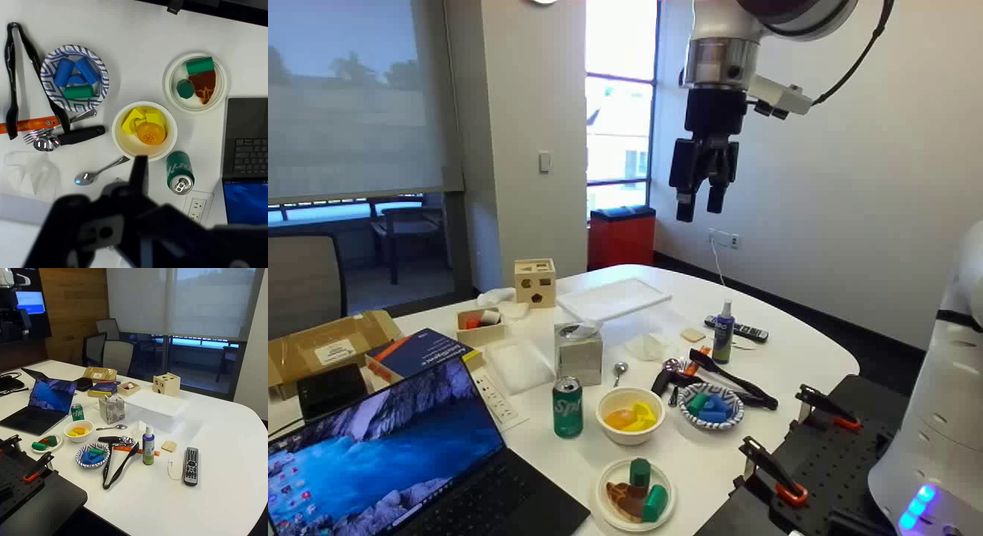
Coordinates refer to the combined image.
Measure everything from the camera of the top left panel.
the can at [180, 172] span across:
2.4 inches
distance from the patterned bowl at [50, 76] to the spoon at [85, 179]:
11.0 inches
the spoon at [85, 179] vs the patterned bowl at [50, 76] nearer:
the patterned bowl
